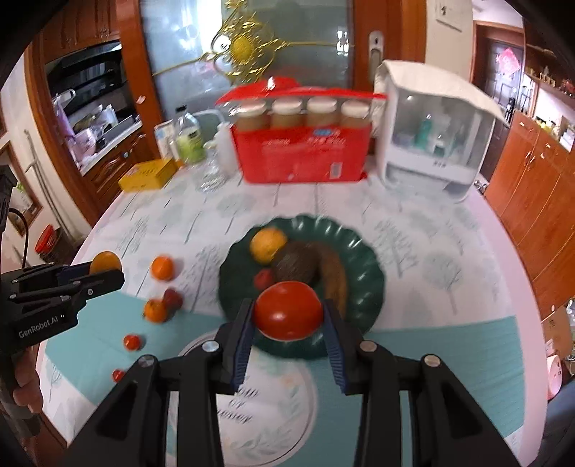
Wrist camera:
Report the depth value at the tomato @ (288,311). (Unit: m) About 0.100m.
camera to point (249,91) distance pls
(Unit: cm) About 34.0cm from the camera.
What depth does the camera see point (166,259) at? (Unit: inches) The depth is 12.9in.
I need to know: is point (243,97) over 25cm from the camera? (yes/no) Yes.
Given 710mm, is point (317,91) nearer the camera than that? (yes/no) Yes.
